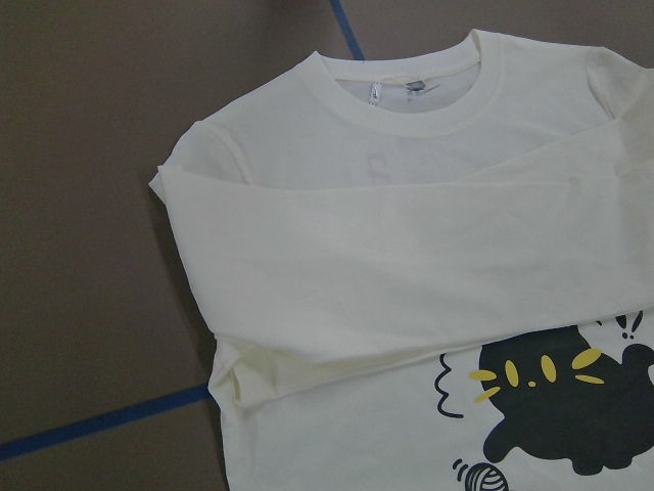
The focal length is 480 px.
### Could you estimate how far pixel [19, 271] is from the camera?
The z-distance from the camera to pixel [19, 271] is 332 millimeters.

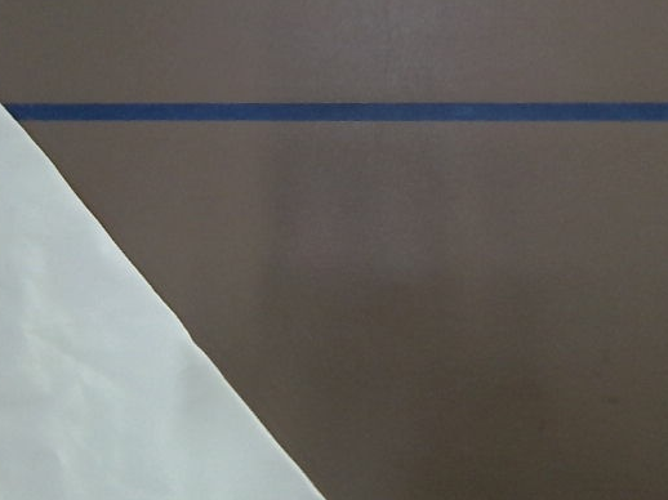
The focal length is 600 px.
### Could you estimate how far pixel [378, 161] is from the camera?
The z-distance from the camera to pixel [378, 161] is 259 millimeters.

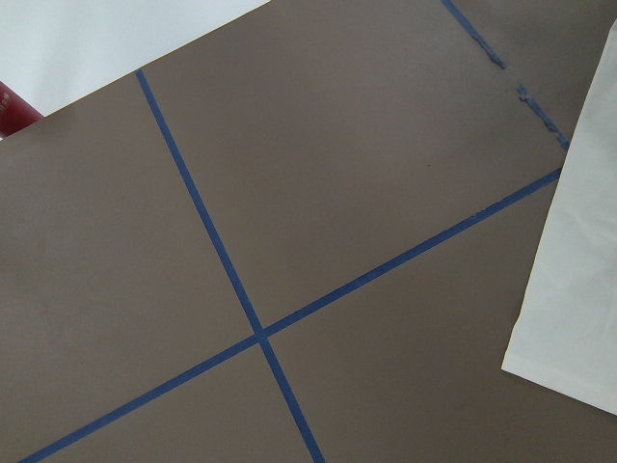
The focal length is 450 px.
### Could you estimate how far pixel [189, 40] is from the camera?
The z-distance from the camera to pixel [189, 40] is 681 millimeters.

